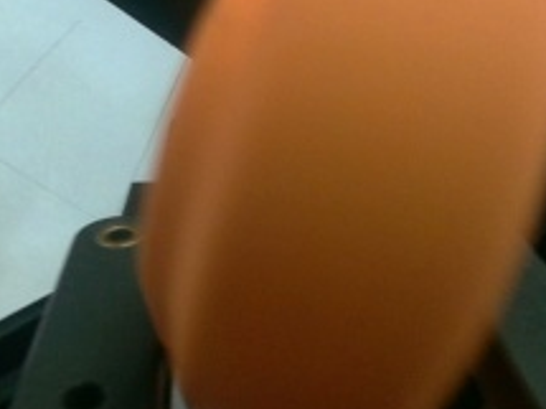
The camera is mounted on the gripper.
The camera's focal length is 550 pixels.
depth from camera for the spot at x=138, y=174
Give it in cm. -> ~35.8 cm
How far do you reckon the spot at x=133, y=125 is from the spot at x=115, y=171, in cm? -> ~5.7 cm
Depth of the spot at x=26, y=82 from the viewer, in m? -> ~0.341 m
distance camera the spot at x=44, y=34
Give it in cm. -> ~38.5 cm
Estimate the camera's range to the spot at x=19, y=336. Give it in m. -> ~0.068 m
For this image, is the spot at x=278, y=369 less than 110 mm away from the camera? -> yes
